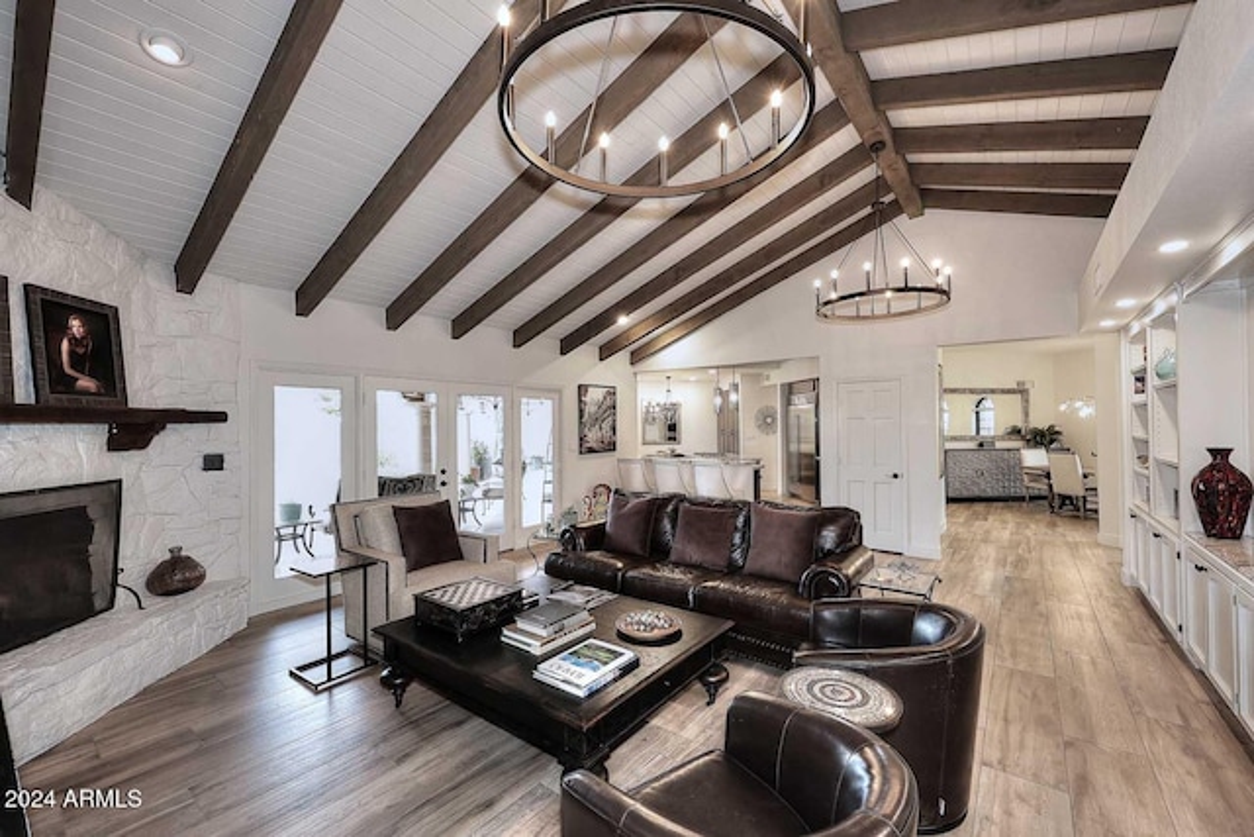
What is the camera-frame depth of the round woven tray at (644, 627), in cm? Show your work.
Edge pixels: (615, 627), (682, 627)
Real size across the view ~ 34.1 cm
Size in the image = 682 - 615 = 67 px
Focal length ~ 540 px
Distance = focal length * real size / size in the image = 540 * 34.1 / 67 = 274.8 cm
